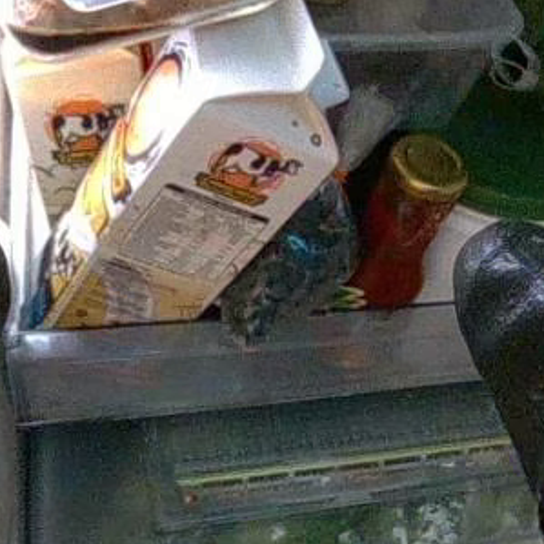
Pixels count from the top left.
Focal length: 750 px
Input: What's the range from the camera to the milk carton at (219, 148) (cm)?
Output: 29.6 centimeters
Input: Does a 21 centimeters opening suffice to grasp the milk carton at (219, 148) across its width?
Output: Yes
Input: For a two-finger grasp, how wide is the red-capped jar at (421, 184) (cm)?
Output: 3.5 centimeters
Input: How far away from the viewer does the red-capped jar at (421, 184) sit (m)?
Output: 0.343 meters
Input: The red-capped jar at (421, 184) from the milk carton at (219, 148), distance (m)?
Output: 0.107 meters
